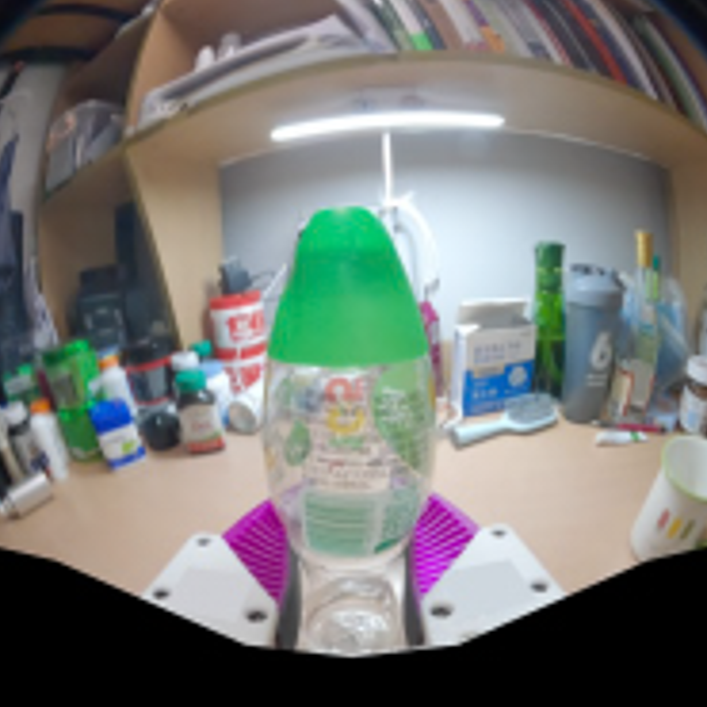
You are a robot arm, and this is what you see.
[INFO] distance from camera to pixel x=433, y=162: 593 millimeters
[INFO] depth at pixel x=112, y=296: 518 millimeters
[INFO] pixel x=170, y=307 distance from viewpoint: 501 millimeters
